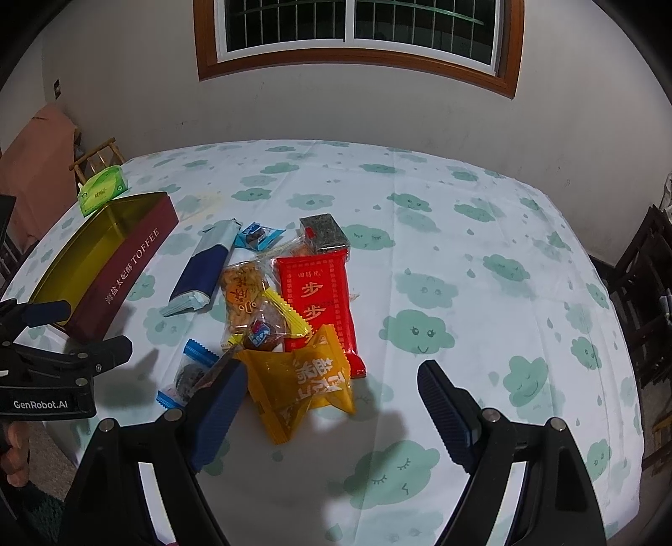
How far does the camera sit from point 316,258? Answer: Roughly 21.6 centimetres.
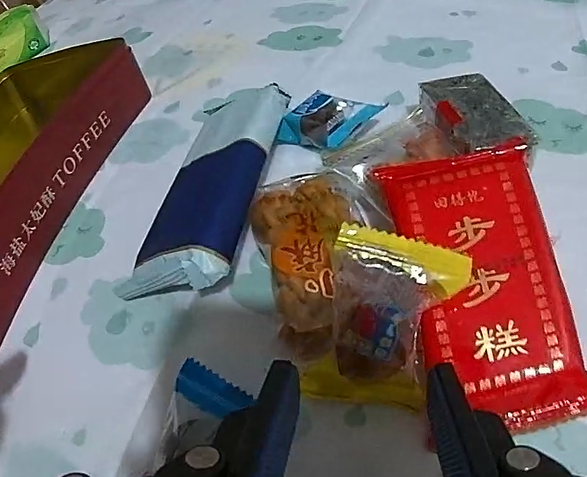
How far does the camera sit from point 13,214? Answer: Roughly 20.6 centimetres.
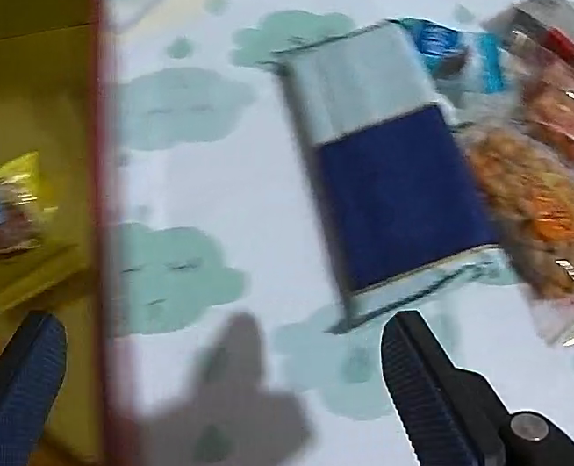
How far does the camera sit from point 243,202? Answer: Roughly 20.8 centimetres.
